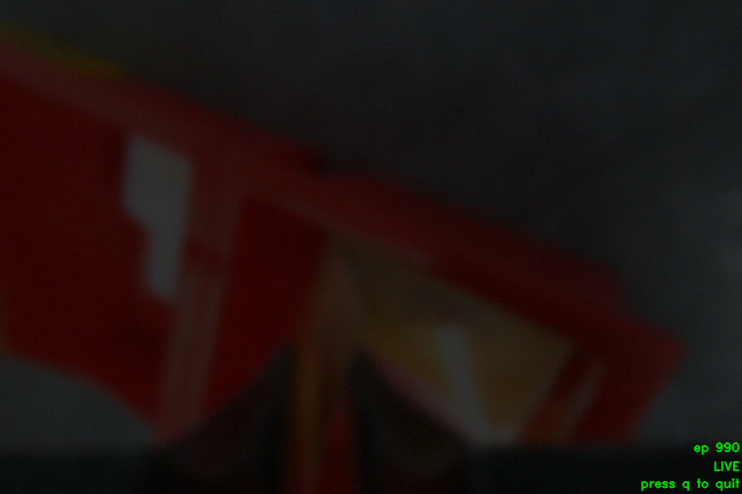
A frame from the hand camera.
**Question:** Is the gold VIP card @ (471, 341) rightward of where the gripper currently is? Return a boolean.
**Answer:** True

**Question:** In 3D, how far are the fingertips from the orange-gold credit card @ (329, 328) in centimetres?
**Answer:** 1 cm.

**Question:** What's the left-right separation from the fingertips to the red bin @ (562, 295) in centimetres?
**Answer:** Right 5 cm.

